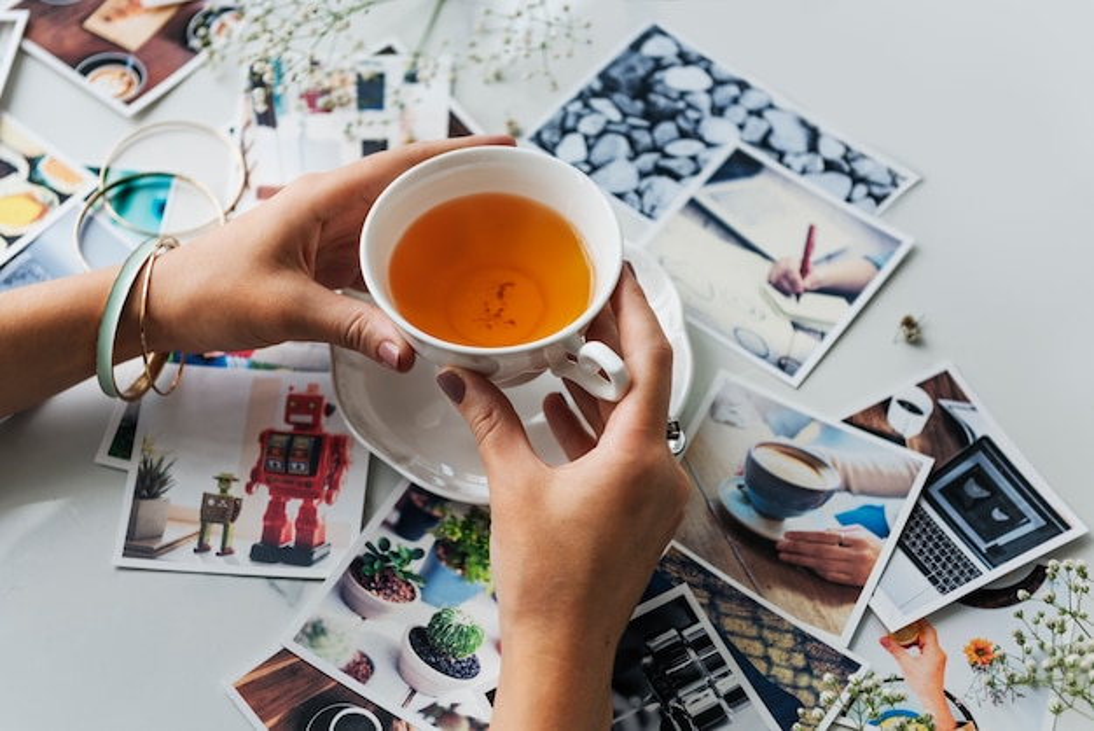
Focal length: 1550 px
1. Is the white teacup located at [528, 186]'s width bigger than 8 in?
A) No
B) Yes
A) No
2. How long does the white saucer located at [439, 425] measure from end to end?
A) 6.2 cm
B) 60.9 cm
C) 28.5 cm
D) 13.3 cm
D) 13.3 cm
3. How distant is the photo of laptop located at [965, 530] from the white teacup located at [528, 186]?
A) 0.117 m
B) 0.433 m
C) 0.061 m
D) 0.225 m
D) 0.225 m
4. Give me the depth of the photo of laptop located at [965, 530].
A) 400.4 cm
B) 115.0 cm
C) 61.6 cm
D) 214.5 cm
C) 61.6 cm
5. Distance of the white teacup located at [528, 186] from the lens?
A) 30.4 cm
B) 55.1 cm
B) 55.1 cm
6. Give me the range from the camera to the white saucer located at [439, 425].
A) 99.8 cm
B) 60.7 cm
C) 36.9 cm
B) 60.7 cm
